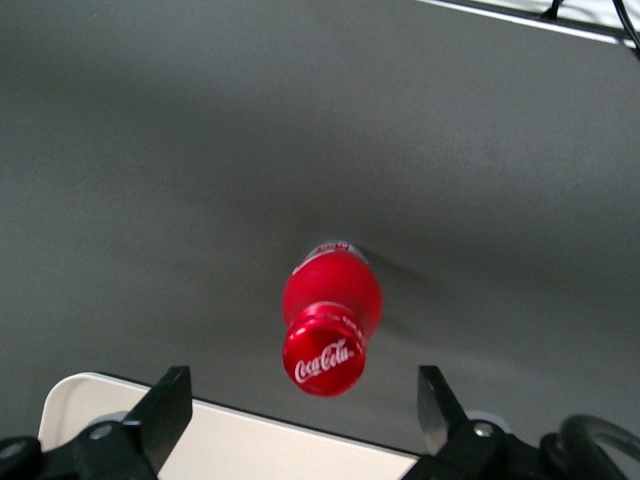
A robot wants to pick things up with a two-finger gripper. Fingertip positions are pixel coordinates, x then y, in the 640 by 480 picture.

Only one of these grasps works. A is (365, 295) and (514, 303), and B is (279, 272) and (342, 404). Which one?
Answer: B

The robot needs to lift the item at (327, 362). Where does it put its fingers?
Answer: [[264, 321], [388, 338]]

